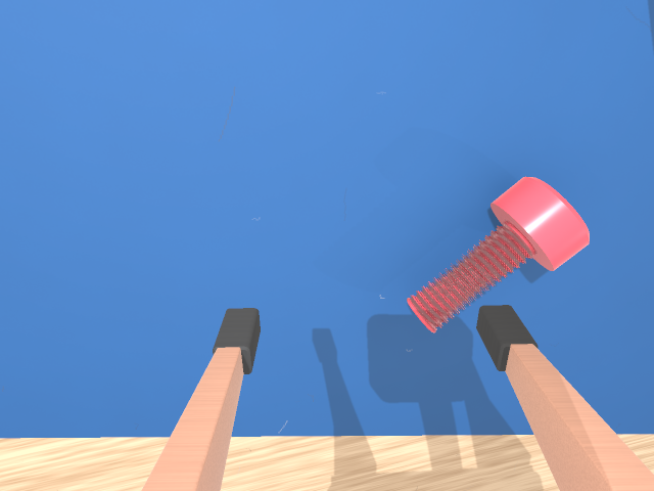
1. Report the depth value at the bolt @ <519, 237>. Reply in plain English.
The distance between the lens and the bolt @ <519, 237> is 19 cm.
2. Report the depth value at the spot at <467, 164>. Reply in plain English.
The distance between the lens and the spot at <467, 164> is 20 cm.
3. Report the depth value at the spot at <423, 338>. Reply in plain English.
The distance between the lens and the spot at <423, 338> is 23 cm.
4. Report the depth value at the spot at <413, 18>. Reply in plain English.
The distance between the lens and the spot at <413, 18> is 17 cm.
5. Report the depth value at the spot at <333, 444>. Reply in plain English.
The distance between the lens and the spot at <333, 444> is 26 cm.
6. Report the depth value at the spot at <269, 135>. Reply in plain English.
The distance between the lens and the spot at <269, 135> is 18 cm.
